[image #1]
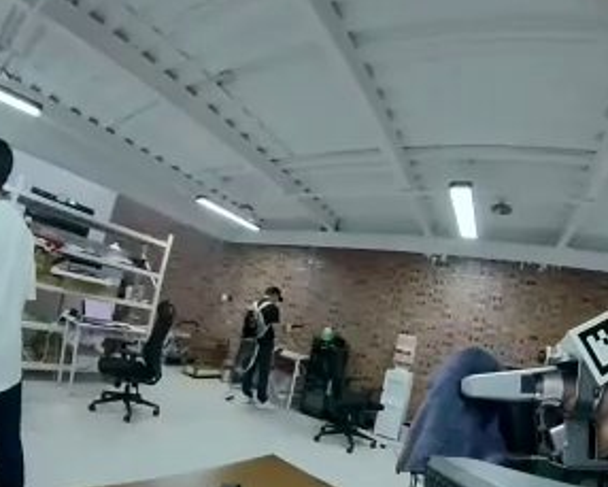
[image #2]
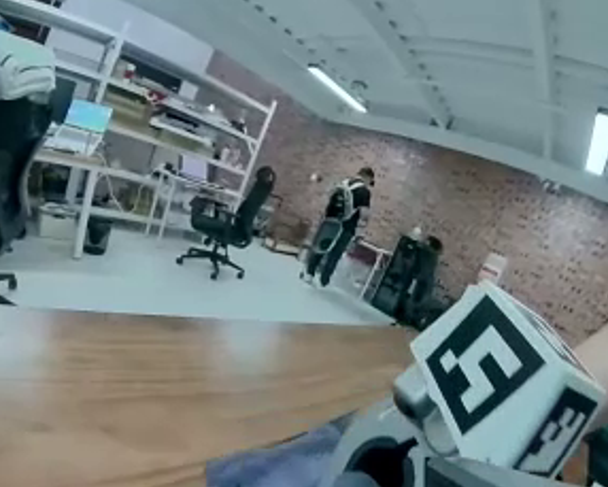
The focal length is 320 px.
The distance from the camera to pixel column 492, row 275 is 3.53 meters.
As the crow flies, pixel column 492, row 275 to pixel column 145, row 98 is 4.26 meters.
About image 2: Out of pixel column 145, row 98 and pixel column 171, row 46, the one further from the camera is pixel column 171, row 46.
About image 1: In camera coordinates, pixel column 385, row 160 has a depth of 3.19 meters.
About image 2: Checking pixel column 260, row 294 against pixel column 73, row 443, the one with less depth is pixel column 73, row 443.
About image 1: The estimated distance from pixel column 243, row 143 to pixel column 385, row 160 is 1.44 meters.
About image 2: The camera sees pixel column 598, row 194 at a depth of 2.93 meters.
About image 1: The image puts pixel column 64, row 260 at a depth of 3.22 meters.
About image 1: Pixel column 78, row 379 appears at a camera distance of 3.04 meters.
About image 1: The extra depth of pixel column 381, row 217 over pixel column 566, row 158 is 2.37 meters.
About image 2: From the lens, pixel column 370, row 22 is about 2.73 meters away.
